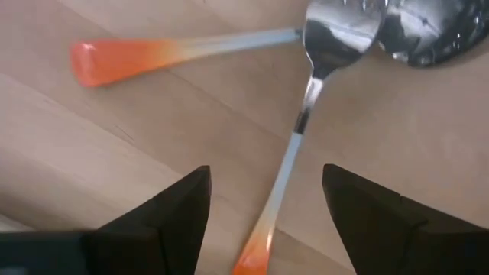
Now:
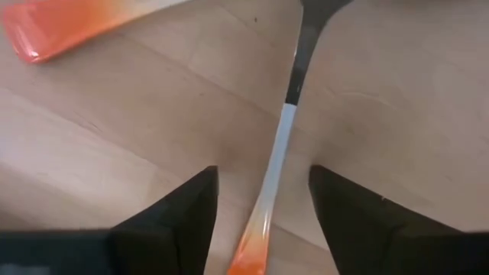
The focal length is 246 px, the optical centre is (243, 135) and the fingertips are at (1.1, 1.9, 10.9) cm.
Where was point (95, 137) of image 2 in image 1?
[130, 147]
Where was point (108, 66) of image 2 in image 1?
[153, 94]
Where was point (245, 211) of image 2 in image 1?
[253, 216]
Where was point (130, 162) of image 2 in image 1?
[151, 167]
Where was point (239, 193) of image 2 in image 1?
[249, 201]
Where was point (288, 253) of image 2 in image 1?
[288, 254]
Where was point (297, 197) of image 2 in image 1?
[298, 206]
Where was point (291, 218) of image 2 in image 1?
[291, 222]
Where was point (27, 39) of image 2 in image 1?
[89, 68]
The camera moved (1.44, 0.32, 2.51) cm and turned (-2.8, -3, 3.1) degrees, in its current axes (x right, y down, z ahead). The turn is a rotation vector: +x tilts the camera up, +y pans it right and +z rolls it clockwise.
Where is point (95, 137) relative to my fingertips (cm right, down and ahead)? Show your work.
Match in image 1: (130, 147)
Lens distortion: small
With the camera's turn undone = (130, 147) rotated by (2.8, 3, -3.1) degrees = (146, 140)
Shift in x = 146 - 95 = 51 px
Pixels from centre = 146 - 243 = -97 px
Depth = (focal length * move right - pixels from centre * move ahead) / shift = (246 * 1.44 - (-97) * 2.51) / 51 = (354.24 - (-243.47)) / 51 = 597.71 / 51 = 11.7 cm
Right of the camera = (x - centre x) * depth / focal length = (95 - 243) * 11.7 / 246 = -7.0 cm
Down from the camera = (y - centre y) * depth / focal length = (137 - 135) * 11.7 / 246 = 0.1 cm
From the fingertips = (right, down, depth) - fingertips = (-7.0, 0.1, 11.7) - (1.1, 1.9, 10.9) = (-8.1, -1.8, 0.8) cm
Between the fingers? no
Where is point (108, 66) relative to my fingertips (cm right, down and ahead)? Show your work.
Match in image 1: (153, 94)
Lens distortion: small
With the camera's turn undone = (153, 94) rotated by (2.8, 3, -3.1) degrees = (164, 87)
Shift in x = 164 - 108 = 56 px
Pixels from centre = 164 - 243 = -79 px
Depth = (focal length * move right - pixels from centre * move ahead) / shift = (246 * 1.44 - (-79) * 2.51) / 56 = (354.24 - (-198.29)) / 56 = 552.53 / 56 = 9.9 cm
Right of the camera = (x - centre x) * depth / focal length = (108 - 243) * 9.9 / 246 = -5.4 cm
Down from the camera = (y - centre y) * depth / focal length = (66 - 135) * 9.9 / 246 = -2.8 cm
From the fingertips = (right, down, depth) - fingertips = (-5.4, -2.8, 9.9) - (1.1, 1.9, 10.9) = (-6.5, -4.7, -1.0) cm
Between the fingers? no
